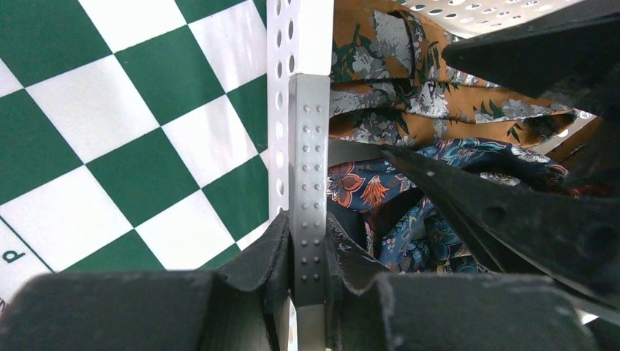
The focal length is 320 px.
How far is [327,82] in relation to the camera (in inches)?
3.97

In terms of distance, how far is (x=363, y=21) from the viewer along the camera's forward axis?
0.15m

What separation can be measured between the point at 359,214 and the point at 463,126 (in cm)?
9.4

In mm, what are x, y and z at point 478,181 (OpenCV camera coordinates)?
(59, 1, 110)

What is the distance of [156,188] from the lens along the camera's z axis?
157mm

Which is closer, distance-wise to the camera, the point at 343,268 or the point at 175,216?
the point at 343,268

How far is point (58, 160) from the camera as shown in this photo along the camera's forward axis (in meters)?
0.14

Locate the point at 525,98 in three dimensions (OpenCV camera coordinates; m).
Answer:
(0.147, -0.055, 0.214)

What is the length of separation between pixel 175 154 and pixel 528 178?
21.2 centimetres

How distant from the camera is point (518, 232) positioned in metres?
0.09

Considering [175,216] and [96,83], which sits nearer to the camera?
[96,83]

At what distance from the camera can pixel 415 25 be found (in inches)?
6.43

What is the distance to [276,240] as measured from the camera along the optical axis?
0.10m

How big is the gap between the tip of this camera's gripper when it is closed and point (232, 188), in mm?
51

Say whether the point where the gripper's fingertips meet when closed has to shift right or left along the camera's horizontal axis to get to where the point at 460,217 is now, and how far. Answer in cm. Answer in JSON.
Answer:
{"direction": "right", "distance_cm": 6.9}

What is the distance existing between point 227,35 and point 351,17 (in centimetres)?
6.6

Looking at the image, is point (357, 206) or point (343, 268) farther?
point (357, 206)

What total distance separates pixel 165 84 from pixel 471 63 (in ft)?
0.50

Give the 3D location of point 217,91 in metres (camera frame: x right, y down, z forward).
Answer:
(-0.049, -0.046, 0.165)

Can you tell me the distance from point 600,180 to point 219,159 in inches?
6.52

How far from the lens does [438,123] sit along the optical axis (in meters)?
0.20

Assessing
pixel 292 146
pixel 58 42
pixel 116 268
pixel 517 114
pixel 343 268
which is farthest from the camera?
pixel 517 114

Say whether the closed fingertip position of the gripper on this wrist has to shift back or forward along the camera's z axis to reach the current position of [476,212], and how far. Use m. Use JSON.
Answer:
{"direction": "back", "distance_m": 0.046}

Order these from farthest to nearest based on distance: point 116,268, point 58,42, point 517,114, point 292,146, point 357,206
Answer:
point 517,114 → point 357,206 → point 116,268 → point 58,42 → point 292,146

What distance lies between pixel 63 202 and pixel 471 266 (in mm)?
229

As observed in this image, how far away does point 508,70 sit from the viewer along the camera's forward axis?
14.8cm

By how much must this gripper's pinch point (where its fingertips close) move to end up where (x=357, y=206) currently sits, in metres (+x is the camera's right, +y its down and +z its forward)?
(0.030, -0.002, 0.045)
